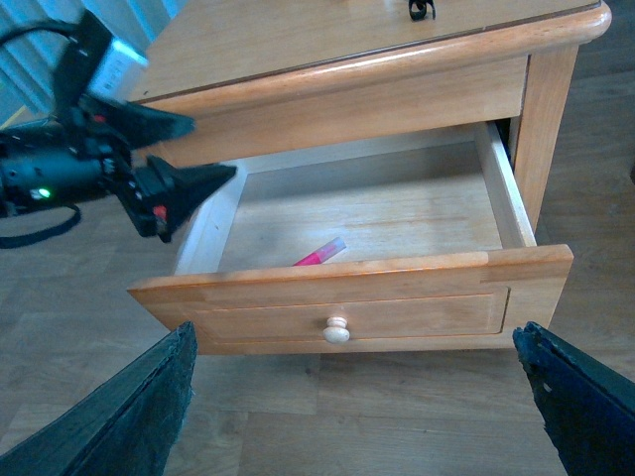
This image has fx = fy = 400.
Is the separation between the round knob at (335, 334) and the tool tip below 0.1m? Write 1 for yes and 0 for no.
0
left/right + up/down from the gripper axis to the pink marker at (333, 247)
right 0.009m and down 0.167m
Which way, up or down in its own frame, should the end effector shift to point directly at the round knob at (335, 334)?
down
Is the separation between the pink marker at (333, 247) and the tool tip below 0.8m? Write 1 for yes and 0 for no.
1
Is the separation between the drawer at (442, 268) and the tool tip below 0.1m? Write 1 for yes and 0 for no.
0
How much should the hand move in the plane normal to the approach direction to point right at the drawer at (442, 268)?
right 0.082m and down 0.091m
